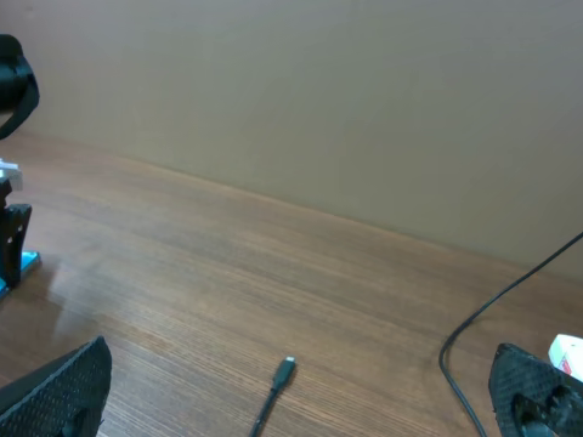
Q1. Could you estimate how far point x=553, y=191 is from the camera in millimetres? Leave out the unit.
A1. 523

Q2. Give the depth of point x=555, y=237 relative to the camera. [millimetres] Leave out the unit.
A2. 542

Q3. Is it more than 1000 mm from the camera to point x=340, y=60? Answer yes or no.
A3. no

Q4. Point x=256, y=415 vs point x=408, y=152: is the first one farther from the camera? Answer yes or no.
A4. no

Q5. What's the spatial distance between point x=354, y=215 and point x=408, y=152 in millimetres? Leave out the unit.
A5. 136

